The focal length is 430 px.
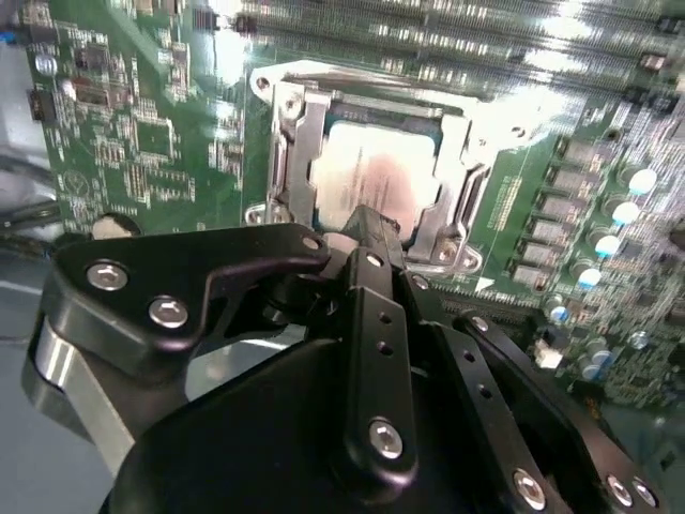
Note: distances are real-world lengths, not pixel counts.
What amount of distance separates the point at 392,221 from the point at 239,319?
0.076m

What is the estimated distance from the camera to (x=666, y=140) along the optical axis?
0.483 ft

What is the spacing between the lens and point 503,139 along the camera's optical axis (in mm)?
154

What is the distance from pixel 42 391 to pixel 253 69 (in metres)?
0.124

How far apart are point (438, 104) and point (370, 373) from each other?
0.109 m

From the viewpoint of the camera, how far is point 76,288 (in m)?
0.067

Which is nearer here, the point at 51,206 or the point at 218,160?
the point at 218,160

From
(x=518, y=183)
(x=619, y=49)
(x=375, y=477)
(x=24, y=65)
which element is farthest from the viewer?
(x=24, y=65)

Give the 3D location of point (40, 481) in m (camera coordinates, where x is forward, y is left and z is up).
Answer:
(0.143, 0.103, -0.078)

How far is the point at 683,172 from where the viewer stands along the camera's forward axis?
15.2cm

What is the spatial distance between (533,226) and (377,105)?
0.076 meters

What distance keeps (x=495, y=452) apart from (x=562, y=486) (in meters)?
0.030

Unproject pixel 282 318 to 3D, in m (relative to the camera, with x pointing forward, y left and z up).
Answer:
(0.112, 0.016, -0.017)

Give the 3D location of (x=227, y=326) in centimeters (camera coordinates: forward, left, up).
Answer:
(10.2, 2.7, -1.7)

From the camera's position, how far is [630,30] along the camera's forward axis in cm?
13.1

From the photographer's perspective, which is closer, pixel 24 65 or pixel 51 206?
pixel 24 65

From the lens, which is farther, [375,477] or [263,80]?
[263,80]

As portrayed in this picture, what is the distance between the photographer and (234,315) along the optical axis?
0.107 meters

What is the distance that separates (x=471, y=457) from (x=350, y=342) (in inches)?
1.18

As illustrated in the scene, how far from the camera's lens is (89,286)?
69mm

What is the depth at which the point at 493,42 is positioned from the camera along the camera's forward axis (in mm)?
139

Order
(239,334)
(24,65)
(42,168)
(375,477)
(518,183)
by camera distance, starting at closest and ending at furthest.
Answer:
(375,477) < (239,334) < (518,183) < (24,65) < (42,168)

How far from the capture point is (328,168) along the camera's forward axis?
0.163 metres
